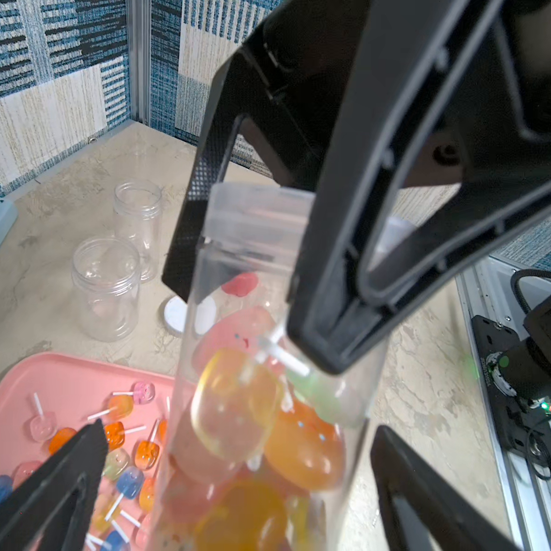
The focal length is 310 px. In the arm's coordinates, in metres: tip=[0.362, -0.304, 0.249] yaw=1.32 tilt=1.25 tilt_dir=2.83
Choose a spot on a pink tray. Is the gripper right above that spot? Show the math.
Pink tray: at (74, 383)
Where the gripper would land: (191, 534)
Offset right in the image ≈ -0.128 m
Offset up in the image ≈ 0.108 m
Image right, in the arm's axes = (cos(yaw), sin(yaw)) = (cos(1.32), sin(1.32)) = (0.248, 0.969)
Image up, in the arm's axes = (-sin(yaw), cos(yaw)) = (-0.969, 0.248)
Move = offset right × image right + offset up × image up = -0.128 × (0.248, 0.969) + 0.108 × (-0.969, 0.248) = (-0.136, -0.097) m
Target = tip + move = (0.362, -0.304) + (-0.136, -0.097) = (0.226, -0.401) m
Distance to move = √((-0.136)² + (-0.097)²) = 0.167 m
Lined up (within 0.02 m)? 0.167 ≥ 0.02, so no
